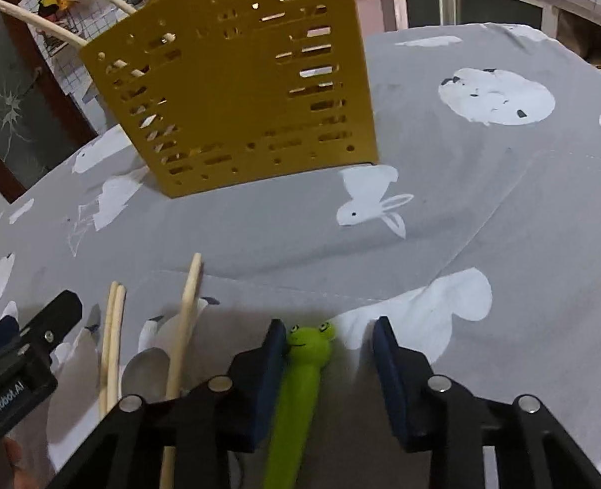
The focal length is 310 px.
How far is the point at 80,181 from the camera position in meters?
0.287

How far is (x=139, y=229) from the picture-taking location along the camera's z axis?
202 mm

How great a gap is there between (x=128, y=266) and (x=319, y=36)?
0.178m

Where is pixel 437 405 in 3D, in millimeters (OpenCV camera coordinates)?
(35, 43, 67)

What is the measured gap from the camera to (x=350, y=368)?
11.5 centimetres

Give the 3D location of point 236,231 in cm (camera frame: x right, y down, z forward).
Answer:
(-3.7, -0.8, 17.3)

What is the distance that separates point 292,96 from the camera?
0.487 feet

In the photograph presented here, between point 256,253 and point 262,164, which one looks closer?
point 256,253

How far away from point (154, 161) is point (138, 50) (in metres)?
0.079

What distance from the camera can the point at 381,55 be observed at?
0.264 metres

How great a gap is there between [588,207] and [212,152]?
0.230m

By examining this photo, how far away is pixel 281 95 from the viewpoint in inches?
5.82

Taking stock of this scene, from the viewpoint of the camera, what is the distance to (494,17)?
848 mm

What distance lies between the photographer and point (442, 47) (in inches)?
9.97

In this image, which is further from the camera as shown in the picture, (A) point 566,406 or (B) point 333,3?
(B) point 333,3

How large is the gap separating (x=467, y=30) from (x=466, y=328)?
377 millimetres

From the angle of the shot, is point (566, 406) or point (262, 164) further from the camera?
point (262, 164)
